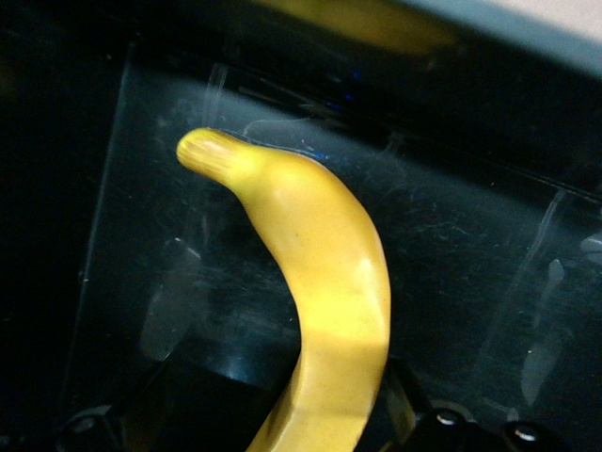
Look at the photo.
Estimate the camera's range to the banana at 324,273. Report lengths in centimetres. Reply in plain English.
Measured from the camera, the banana at 324,273 is 12.5 cm away.
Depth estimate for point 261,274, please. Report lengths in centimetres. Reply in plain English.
Point 261,274 lies at roughly 16.5 cm from the camera.
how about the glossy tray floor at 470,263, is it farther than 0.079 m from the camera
yes
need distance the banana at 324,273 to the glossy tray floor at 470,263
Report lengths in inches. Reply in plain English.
Taking depth into account, the banana at 324,273 and the glossy tray floor at 470,263 are 2.9 in apart.
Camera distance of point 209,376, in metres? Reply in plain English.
Point 209,376 lies at roughly 0.182 m from the camera.
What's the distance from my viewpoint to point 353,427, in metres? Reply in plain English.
From the lens, point 353,427 is about 0.137 m away.
